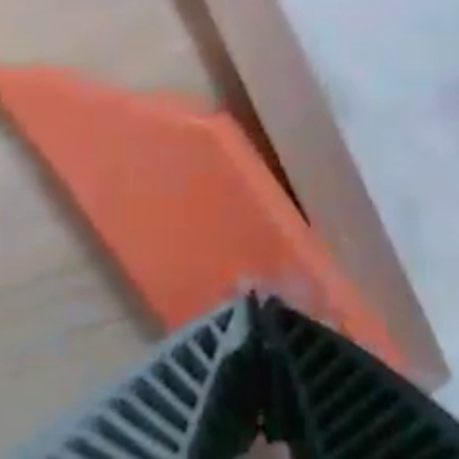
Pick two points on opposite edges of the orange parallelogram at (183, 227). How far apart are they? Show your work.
Actual size ≈ 2.7 cm
Opposite edges: (122, 273), (267, 164)
Size in the image = √((267 − 122)² + (273 − 164)²) = 181 px
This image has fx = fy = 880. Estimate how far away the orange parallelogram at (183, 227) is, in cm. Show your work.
Distance from the camera = focal length × actual size / size in the image = 880 × 2.7 / 181 = 13.1 cm
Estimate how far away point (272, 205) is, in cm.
12.9
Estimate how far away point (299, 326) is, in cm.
12.3
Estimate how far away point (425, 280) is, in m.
0.137
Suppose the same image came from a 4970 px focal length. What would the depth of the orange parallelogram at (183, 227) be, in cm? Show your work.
Distance from the camera = focal length × actual size / size in the image = 4970 × 2.7 / 181 = 74.1 cm
